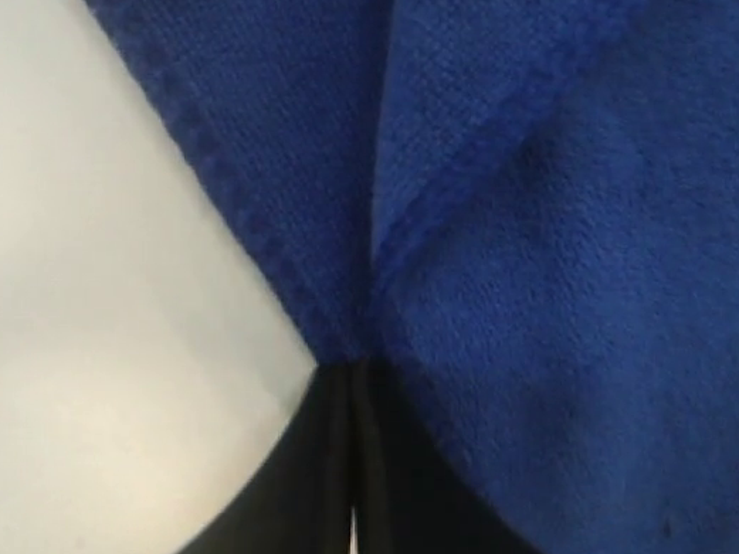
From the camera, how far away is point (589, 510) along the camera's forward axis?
0.438 ft

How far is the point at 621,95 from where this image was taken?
0.369 ft

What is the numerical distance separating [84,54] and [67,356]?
0.161 feet

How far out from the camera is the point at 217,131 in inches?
3.97

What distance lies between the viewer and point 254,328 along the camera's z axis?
12.1 centimetres

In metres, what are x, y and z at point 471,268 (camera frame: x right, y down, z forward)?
(0.017, -0.001, 0.116)

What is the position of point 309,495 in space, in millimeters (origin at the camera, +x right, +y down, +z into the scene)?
(-7, 24, 79)

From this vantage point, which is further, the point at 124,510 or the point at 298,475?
the point at 124,510

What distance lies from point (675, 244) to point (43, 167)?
10.3 centimetres

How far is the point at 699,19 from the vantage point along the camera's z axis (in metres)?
0.11

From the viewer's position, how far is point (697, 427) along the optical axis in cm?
13.4

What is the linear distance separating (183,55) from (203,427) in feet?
0.21

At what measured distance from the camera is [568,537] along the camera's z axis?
13.5 cm

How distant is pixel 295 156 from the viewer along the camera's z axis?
10.4 centimetres

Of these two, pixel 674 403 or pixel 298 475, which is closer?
pixel 298 475

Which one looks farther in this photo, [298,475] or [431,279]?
[431,279]

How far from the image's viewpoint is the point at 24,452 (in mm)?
120

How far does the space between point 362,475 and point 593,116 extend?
0.07 metres

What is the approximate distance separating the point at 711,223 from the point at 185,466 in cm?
10.1

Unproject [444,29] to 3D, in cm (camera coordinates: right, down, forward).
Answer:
(1.1, -3.6, 10.0)

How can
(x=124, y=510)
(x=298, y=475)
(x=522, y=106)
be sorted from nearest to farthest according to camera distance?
(x=298, y=475) → (x=522, y=106) → (x=124, y=510)

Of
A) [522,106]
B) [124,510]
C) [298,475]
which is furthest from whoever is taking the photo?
[124,510]
